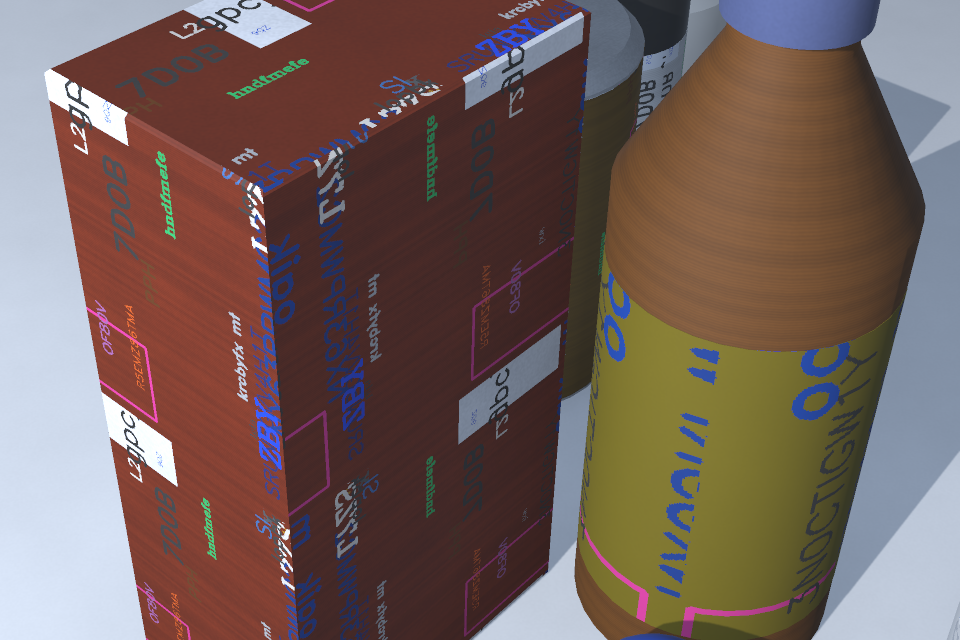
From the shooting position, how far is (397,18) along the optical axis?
28.8 cm

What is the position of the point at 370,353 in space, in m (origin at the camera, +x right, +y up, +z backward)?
(-0.021, -0.006, -0.287)

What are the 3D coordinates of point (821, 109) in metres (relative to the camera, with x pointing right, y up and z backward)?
(0.065, 0.040, -0.288)

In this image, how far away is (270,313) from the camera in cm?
25.8

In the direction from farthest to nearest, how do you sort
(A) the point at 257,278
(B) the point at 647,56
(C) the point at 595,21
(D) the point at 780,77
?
(B) the point at 647,56, (C) the point at 595,21, (D) the point at 780,77, (A) the point at 257,278

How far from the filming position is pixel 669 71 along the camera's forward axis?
1.498ft

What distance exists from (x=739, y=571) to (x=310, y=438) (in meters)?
0.115

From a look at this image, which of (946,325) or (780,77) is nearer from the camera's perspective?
(780,77)

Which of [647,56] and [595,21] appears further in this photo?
[647,56]

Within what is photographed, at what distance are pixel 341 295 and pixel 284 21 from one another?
0.182 feet

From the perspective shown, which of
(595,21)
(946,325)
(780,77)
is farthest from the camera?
(946,325)

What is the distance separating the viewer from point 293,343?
266 mm

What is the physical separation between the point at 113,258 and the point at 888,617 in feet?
0.717

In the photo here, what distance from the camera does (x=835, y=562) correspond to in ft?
1.208

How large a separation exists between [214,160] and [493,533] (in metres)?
0.143

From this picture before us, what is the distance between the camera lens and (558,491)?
0.419 metres

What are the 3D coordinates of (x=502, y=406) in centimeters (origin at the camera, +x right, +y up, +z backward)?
(0.5, -1.9, -33.6)

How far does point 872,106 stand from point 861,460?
9.0 cm

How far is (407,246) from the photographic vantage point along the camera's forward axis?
280 millimetres

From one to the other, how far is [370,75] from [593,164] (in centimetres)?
13.1

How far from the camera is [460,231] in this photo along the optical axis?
0.292 m

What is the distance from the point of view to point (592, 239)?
410 mm
